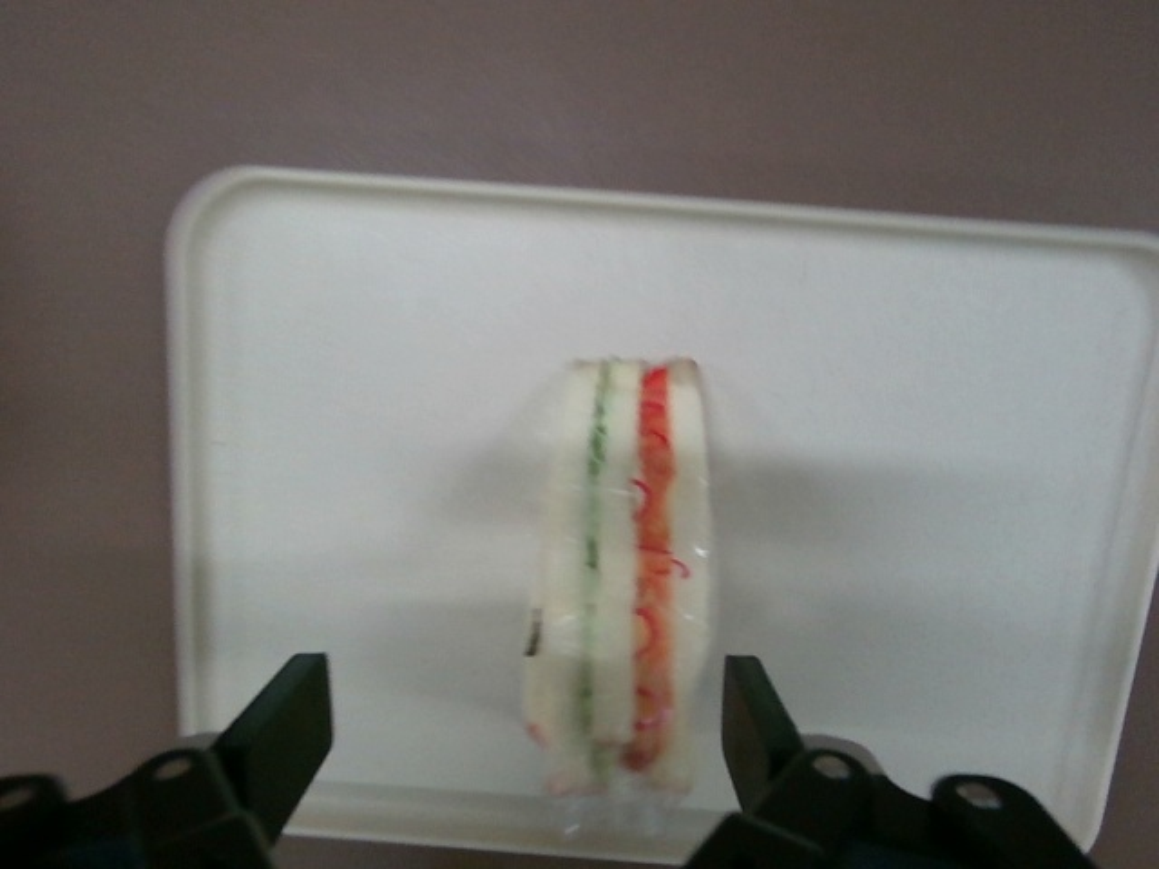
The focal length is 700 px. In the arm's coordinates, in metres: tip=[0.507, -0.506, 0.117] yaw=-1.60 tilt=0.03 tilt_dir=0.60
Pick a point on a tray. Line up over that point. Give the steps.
Tray: pixel (364, 362)
Spot straight below the gripper: (548, 584)
Error right in the image ~ -0.074 m
Error up in the image ~ 0.068 m
Image right, in the arm's axes = (cos(yaw), sin(yaw)) = (cos(-1.60), sin(-1.60)) = (-0.029, -1.000)
Image up, in the arm's axes = (-sin(yaw), cos(yaw)) = (1.000, -0.029)
Move = error right * image right + error up * image up = -0.074 * (-0.029, -1.000) + 0.068 * (1.000, -0.029) = (0.070, 0.072) m
Target = tip + move = (0.507, -0.506) + (0.070, 0.072) = (0.577, -0.434) m
Distance to move = sqrt(0.070**2 + 0.072**2) = 0.100 m
Lined up to begin with (within 0.02 m)? 0.100 >= 0.02, so no
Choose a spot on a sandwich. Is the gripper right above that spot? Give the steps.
Sandwich: pixel (625, 580)
Spot straight below the gripper: (548, 584)
Error right in the image ~ 0.024 m
Error up in the image ~ 0.002 m
Image right, in the arm's axes = (cos(yaw), sin(yaw)) = (cos(-1.60), sin(-1.60)) = (-0.029, -1.000)
Image up, in the arm's axes = (-sin(yaw), cos(yaw)) = (1.000, -0.029)
Move = error right * image right + error up * image up = 0.024 * (-0.029, -1.000) + 0.002 * (1.000, -0.029) = (0.001, -0.024) m
Target = tip + move = (0.507, -0.506) + (0.001, -0.024) = (0.508, -0.530) m
Distance to move = sqrt(0.001**2 + (-0.024)**2) = 0.024 m
Lined up (within 0.02 m)? 0.024 >= 0.02, so no
